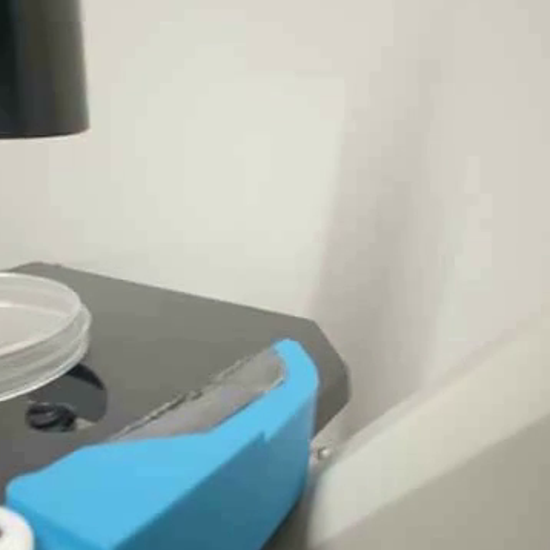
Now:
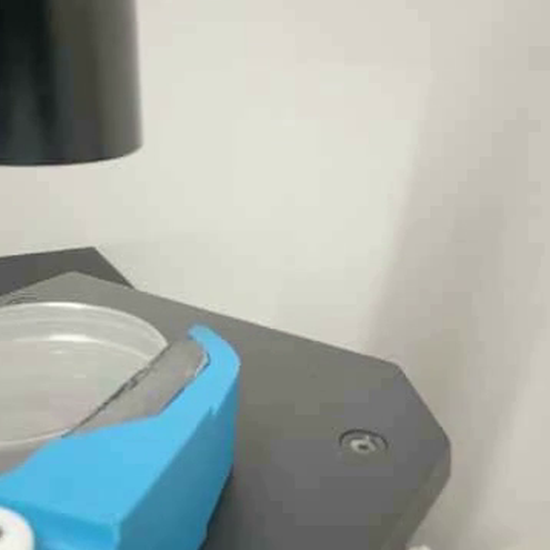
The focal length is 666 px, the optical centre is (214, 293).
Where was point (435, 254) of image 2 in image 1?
[368, 215]
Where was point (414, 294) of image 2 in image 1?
[352, 254]
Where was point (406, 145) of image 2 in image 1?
[338, 118]
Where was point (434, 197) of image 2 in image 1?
[364, 164]
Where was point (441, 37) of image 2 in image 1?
[362, 20]
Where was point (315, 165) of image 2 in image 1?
[262, 143]
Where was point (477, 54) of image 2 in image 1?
[392, 33]
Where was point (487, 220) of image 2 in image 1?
[409, 180]
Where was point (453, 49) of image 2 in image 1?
[373, 30]
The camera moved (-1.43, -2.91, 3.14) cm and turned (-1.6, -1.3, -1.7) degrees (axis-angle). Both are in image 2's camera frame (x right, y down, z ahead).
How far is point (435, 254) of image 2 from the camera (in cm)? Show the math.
Match in image 1: (368, 215)
Lens distortion: small
With the camera's turn undone = (368, 215) rotated by (1.6, 1.3, 1.7) degrees = (387, 200)
Disparity in y = 200 - 254 = -54 px
Pixels from centre = 200 - 293 = -93 px
Depth = (focal length × move down - pixels from centre × move ahead) / disparity = (666 × (-2.91) - (-93) × 3.14) / (-54) = (-1938.06 - (-292.02)) / (-54) = -1646.04 / (-54) = 30.5 cm
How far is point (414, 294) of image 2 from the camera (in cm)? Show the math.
Match in image 1: (352, 254)
Lens distortion: small
With the camera's turn undone = (352, 254) rotated by (1.6, 1.3, 1.7) degrees = (370, 239)
Disparity in y = 239 - 294 = -55 px
Pixels from centre = 239 - 293 = -54 px
Depth = (focal length × move down - pixels from centre × move ahead) / disparity = (666 × (-2.91) - (-54) × 3.14) / (-55) = (-1938.06 - (-169.56)) / (-55) = -1768.5 / (-55) = 32.2 cm
